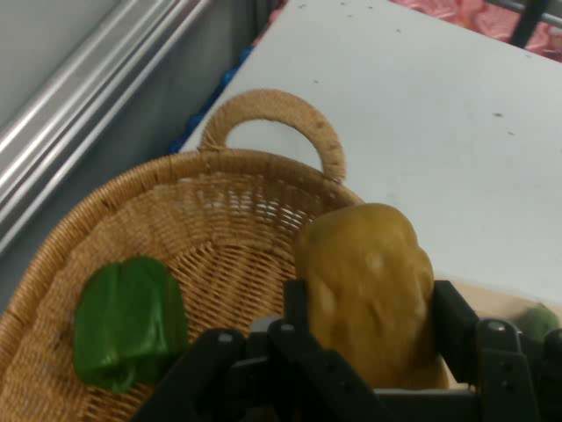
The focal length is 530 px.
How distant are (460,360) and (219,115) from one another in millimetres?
275

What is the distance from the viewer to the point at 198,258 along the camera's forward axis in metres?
0.429

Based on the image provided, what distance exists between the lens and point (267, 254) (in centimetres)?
42.8

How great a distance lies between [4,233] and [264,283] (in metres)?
0.219

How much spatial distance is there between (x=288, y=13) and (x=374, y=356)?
50.1cm

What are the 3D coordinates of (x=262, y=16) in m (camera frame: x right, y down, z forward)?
(-0.032, -0.316, 0.868)

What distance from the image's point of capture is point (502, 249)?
17.55 inches

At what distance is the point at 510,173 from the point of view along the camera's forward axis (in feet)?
1.580

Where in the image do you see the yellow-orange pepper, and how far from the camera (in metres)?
(369,289), 0.163 metres

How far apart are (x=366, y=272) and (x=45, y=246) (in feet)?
0.879

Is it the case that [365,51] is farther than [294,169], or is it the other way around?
[365,51]

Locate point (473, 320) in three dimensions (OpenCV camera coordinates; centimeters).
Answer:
(5.2, 3.0, 14.5)

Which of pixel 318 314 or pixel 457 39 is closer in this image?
pixel 318 314

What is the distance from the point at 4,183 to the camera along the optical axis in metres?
0.436

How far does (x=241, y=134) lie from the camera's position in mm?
503

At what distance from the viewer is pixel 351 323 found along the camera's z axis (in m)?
0.160

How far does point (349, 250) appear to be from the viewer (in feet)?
0.551

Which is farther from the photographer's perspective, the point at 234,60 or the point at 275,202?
the point at 234,60
